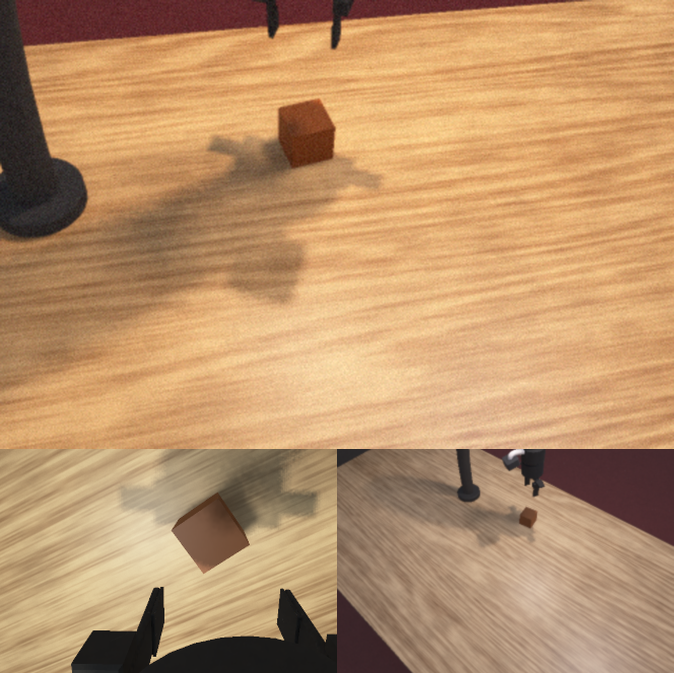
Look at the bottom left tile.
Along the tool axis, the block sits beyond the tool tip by 92 mm.
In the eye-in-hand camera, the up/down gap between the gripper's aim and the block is 11 mm up.
